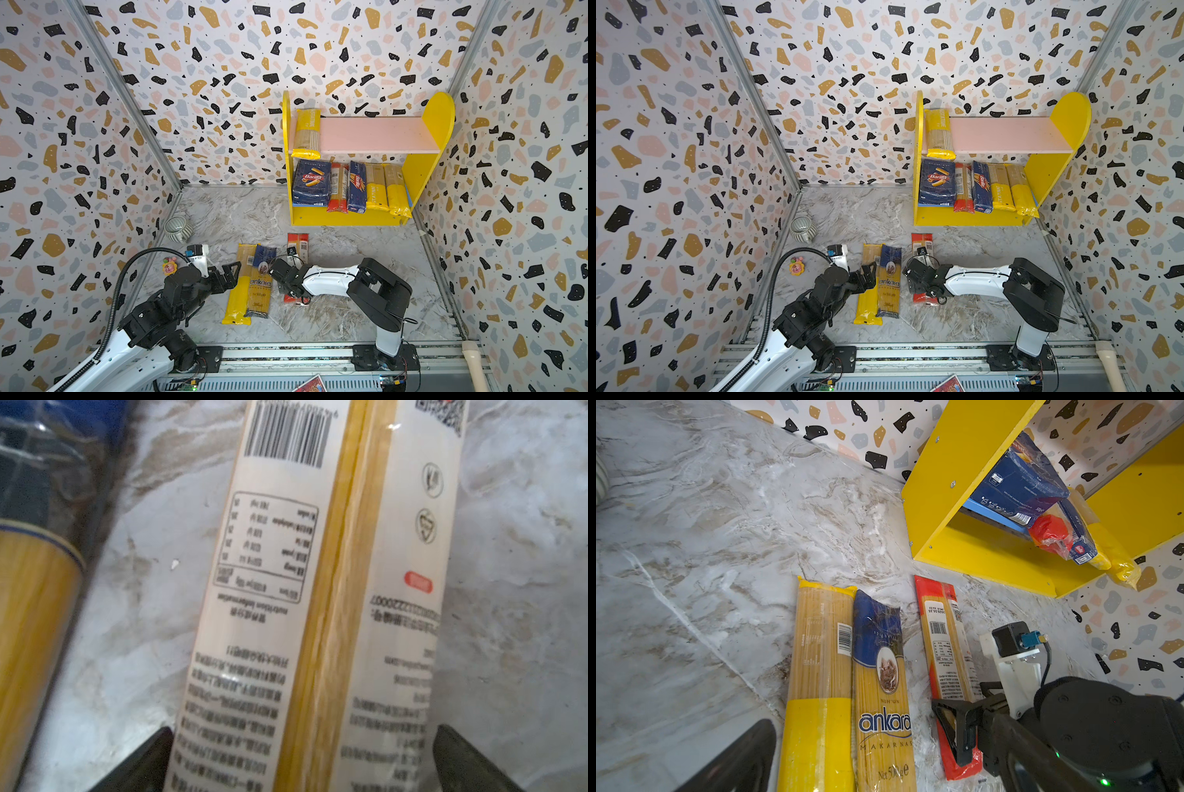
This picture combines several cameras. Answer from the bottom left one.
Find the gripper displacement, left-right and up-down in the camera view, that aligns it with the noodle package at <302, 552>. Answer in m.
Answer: Right: 0.000 m / up: 0.060 m.
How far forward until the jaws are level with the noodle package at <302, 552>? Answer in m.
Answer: 0.016 m.
